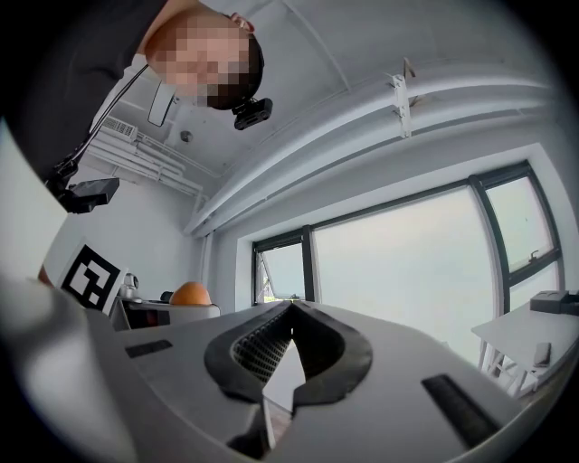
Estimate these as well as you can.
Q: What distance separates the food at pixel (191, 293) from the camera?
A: 0.5 ft
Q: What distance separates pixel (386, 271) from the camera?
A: 3.2 ft
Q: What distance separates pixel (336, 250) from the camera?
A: 4.2 ft
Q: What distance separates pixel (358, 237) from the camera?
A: 3.8 ft
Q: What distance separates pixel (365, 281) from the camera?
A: 3.5 ft
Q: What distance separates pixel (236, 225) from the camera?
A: 6.0 ft
